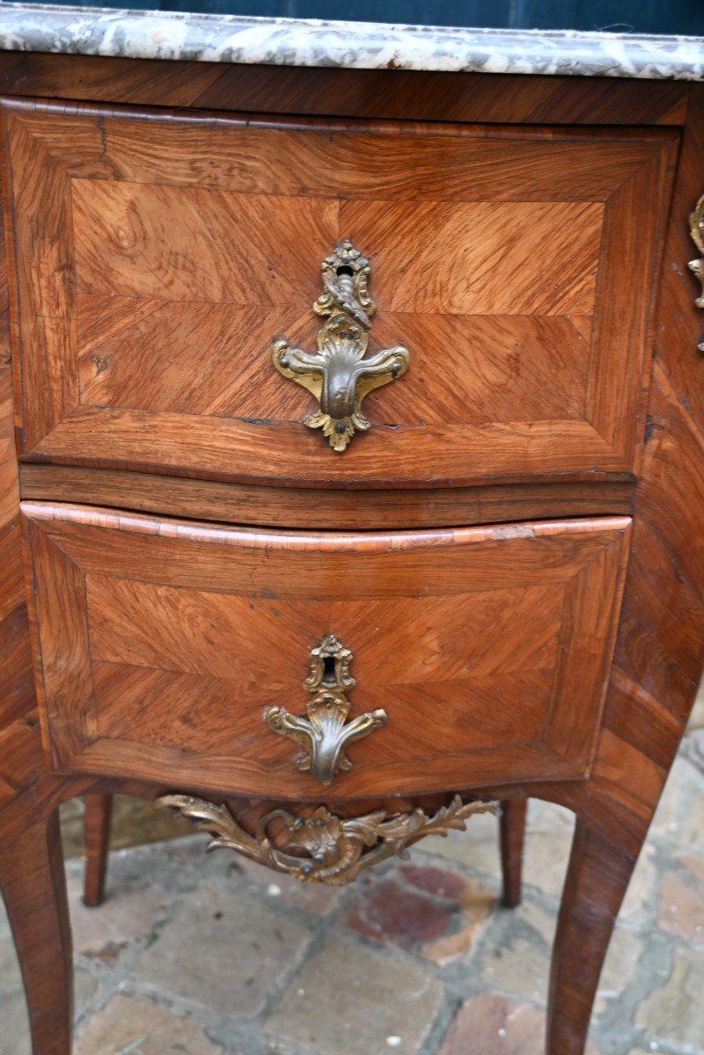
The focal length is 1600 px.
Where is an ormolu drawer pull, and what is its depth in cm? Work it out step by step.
Position in the image: (341, 349)
Opposite edges: (334, 448), (349, 242)
Apparent size = √((349 - 334)² + (448 - 242)²) = 207 px
Physical size ≈ 11.5 cm
Distance = focal length × physical size / apparent size = 1600 × 11.5 / 207 = 88.9 cm
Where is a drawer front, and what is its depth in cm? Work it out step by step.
Position in the image: (255, 629)
Opposite edges: (40, 647), (606, 655)
Apparent size = √((606 - 40)² + (655 - 647)²) = 566 px
Physical size ≈ 34.2 cm
Distance = focal length × physical size / apparent size = 1600 × 34.2 / 566 = 96.7 cm
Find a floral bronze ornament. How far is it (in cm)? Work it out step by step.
Position in the image: (324, 835)
Opposite edges: (157, 803), (495, 811)
Apparent size = √((495 - 157)² + (811 - 803)²) = 338 px
Physical size ≈ 21.8 cm
Distance = focal length × physical size / apparent size = 1600 × 21.8 / 338 = 103.2 cm
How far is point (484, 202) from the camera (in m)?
0.87
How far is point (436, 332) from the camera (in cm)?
89.4
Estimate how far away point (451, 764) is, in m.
1.00
